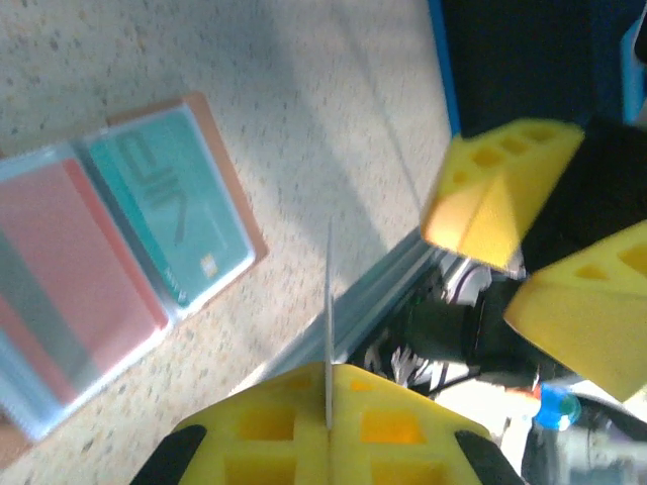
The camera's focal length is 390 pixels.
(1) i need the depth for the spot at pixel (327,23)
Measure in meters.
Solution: 0.324m
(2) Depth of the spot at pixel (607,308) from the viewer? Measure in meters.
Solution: 0.085m
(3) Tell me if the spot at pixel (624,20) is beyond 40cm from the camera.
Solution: yes
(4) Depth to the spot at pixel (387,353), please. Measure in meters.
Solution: 0.374m
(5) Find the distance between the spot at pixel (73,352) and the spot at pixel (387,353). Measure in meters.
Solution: 0.278m
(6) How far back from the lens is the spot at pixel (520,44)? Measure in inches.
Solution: 21.1in
